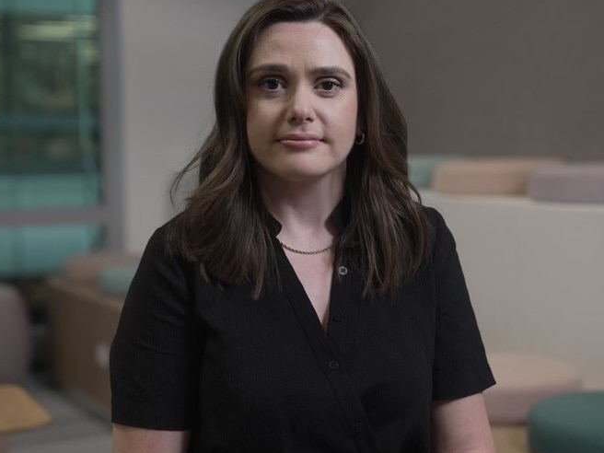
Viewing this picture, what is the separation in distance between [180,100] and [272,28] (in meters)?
4.52

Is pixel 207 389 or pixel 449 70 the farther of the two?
pixel 449 70

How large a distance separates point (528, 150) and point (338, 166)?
258cm

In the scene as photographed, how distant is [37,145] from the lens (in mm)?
5847

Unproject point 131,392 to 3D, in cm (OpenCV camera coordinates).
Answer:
(-23, 22, 150)

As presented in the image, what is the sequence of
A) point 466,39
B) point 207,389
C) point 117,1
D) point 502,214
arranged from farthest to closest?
point 117,1, point 466,39, point 502,214, point 207,389

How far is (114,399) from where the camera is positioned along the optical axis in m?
1.52

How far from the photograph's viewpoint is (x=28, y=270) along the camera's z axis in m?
5.90

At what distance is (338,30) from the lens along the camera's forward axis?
1.54 m

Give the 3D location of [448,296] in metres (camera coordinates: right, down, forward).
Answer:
(0.21, 0.10, 1.61)

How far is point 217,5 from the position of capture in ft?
19.8

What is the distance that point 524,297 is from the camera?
3.15 meters

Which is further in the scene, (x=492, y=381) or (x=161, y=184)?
(x=161, y=184)

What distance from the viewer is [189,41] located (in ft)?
19.7

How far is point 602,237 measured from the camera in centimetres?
292

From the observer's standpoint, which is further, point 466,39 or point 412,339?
point 466,39

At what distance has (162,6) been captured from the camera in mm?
5891

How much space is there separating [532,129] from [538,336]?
114 centimetres

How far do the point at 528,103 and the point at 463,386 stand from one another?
261cm

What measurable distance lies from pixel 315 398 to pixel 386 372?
0.11m

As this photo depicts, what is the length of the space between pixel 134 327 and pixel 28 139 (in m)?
4.52

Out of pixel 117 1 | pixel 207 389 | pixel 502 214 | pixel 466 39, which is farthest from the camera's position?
pixel 117 1

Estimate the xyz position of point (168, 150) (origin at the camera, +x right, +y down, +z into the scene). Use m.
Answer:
(-0.71, -0.41, 5.99)
